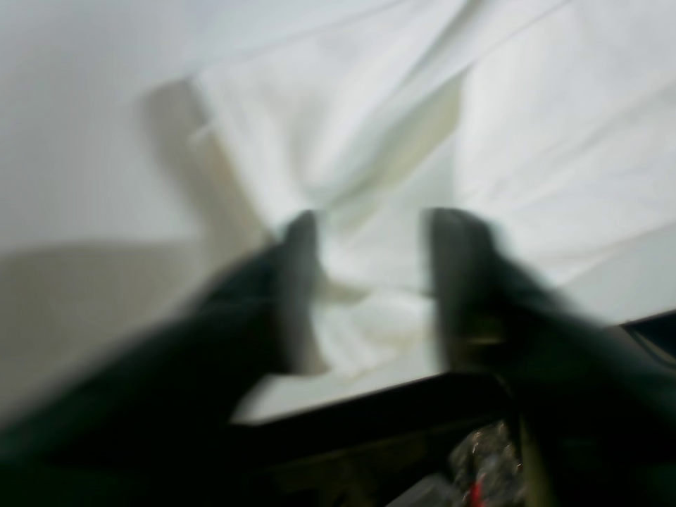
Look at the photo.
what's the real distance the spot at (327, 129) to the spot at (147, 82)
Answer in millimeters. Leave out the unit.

75

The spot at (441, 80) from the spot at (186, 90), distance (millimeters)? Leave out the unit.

108

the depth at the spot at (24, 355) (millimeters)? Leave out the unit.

195

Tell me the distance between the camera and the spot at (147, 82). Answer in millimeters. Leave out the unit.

167

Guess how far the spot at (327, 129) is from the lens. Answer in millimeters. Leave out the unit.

169

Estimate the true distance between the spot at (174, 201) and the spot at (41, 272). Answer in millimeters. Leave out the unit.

67

